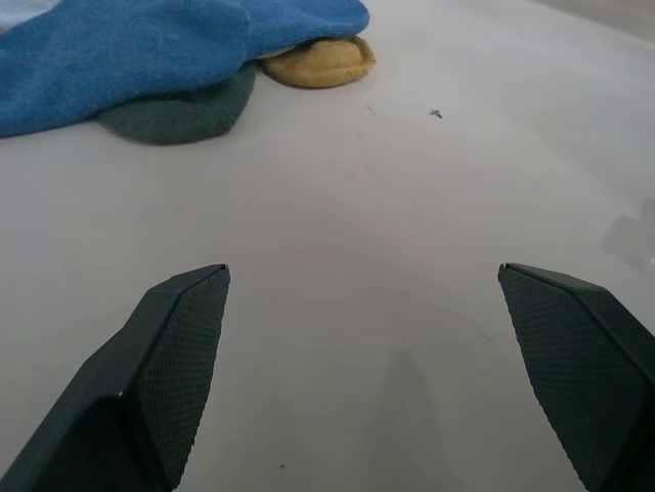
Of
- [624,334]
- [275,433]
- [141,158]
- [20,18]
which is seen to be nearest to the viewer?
[624,334]

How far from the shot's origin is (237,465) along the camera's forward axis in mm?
87

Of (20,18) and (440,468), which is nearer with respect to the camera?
(440,468)

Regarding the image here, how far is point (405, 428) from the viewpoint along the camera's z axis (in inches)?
4.21

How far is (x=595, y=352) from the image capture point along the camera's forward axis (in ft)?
0.218

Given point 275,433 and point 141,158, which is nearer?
point 275,433

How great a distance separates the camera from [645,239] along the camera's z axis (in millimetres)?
167

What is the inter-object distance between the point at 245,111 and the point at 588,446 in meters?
0.180

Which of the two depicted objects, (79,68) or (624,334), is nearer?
(624,334)

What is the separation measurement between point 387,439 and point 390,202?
0.299 ft

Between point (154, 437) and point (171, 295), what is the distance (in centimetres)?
2.4

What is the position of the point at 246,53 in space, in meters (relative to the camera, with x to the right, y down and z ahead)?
(-0.040, -0.098, 0.203)

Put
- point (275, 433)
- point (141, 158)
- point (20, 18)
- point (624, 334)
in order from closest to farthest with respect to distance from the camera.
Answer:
point (624, 334) → point (275, 433) → point (141, 158) → point (20, 18)

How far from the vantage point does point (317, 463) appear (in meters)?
0.097

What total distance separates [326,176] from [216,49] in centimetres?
8.8

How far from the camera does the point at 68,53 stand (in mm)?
186

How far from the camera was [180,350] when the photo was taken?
2.80 inches

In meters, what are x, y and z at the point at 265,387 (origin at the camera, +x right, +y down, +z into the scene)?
(-0.015, 0.036, 0.103)

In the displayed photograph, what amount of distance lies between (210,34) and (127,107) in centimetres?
5.4

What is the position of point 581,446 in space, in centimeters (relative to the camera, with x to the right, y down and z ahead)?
(4.5, 3.5, 6.9)

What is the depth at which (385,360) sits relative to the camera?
0.390 ft

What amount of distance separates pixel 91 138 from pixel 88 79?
3.5cm

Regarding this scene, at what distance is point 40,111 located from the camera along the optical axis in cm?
17.1
